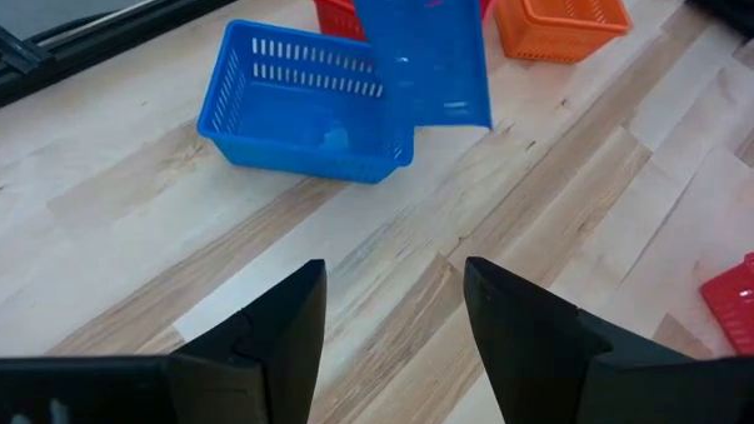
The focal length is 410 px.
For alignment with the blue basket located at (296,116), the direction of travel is left.
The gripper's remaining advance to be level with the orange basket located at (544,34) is 35.1 centimeters.
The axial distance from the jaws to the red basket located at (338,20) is 30.7 centimeters.
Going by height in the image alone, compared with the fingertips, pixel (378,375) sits lower.
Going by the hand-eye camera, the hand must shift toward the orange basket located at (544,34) up.
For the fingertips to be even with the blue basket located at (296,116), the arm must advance 26.5 centimeters.
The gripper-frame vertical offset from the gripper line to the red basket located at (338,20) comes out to 9.0 centimeters up.
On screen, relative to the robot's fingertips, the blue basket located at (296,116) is higher.
